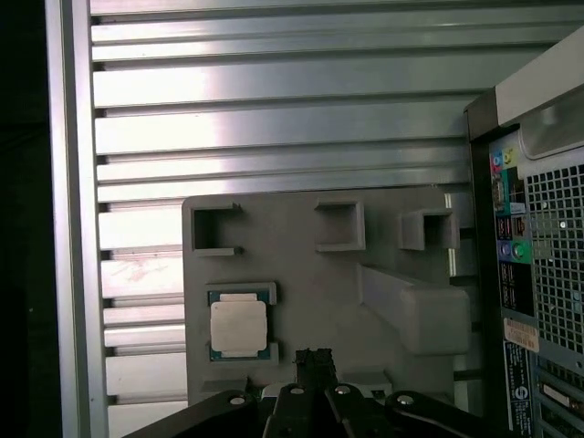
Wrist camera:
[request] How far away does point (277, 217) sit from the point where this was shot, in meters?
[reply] 0.297 meters
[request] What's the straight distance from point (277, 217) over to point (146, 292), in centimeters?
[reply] 12.5 centimeters
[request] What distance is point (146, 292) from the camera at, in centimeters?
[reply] 29.9 centimeters
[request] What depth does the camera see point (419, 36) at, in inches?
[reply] 12.2 inches
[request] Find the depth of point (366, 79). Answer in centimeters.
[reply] 30.8 centimeters
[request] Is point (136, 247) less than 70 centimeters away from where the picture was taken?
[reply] Yes
